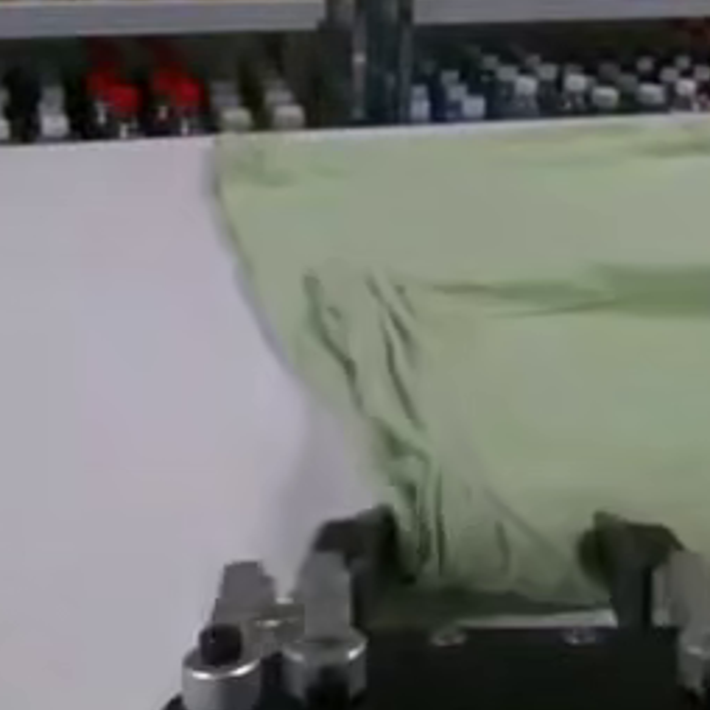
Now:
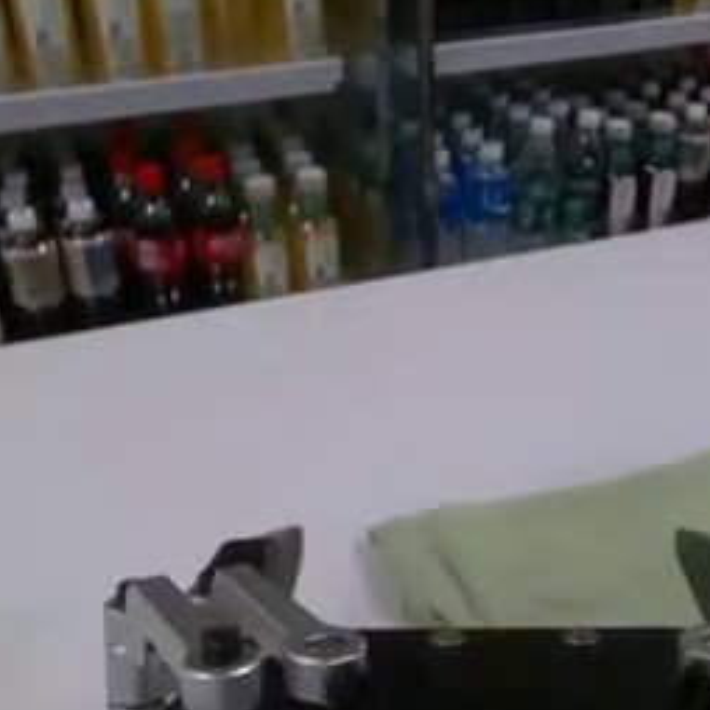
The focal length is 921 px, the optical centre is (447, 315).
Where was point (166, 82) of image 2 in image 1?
[146, 4]
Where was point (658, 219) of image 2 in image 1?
hidden
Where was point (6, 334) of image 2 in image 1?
out of view
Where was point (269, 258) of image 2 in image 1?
hidden
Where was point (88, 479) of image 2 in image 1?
out of view
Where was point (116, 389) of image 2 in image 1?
out of view
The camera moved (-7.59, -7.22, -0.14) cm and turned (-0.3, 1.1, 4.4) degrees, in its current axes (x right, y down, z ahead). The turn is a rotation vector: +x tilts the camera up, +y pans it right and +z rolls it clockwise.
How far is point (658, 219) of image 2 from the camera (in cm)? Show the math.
Match in image 1: hidden, so can't triangulate
Depth ~ 147.6 cm
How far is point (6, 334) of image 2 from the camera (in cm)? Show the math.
Match in image 1: out of view, so can't triangulate
Depth ~ 113.2 cm
